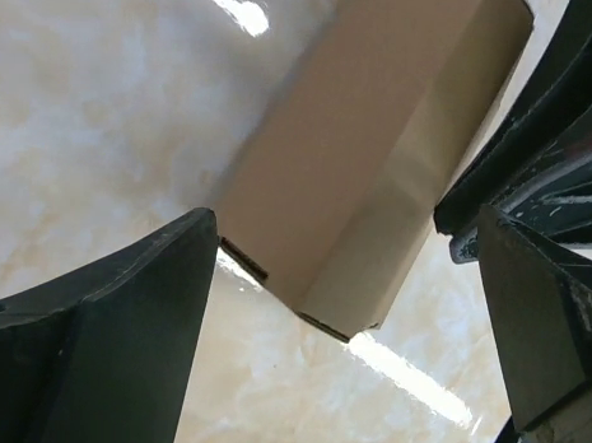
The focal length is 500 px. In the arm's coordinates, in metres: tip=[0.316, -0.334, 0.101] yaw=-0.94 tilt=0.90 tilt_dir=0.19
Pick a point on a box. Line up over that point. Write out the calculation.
Box: pixel (332, 192)
Spot straight below the gripper: (340, 218)
Error right in the picture: about 0.003 m
Error up in the picture: about 0.007 m
Picture right, in the arm's axes = (cos(yaw), sin(yaw)) = (cos(-0.94), sin(-0.94)) = (0.590, -0.808)
Picture up, in the arm's axes = (-sin(yaw), cos(yaw)) = (0.808, 0.590)
Move = error right * picture right + error up * picture up = 0.003 * (0.590, -0.808) + 0.007 * (0.808, 0.590) = (0.007, 0.002) m
Goal = tip + move = (0.316, -0.334) + (0.007, 0.002) = (0.323, -0.332) m
Distance to move = sqrt(0.007^2 + 0.002^2) = 0.007 m
Lined up already (within 0.02 m)? 0.007 < 0.02, so yes
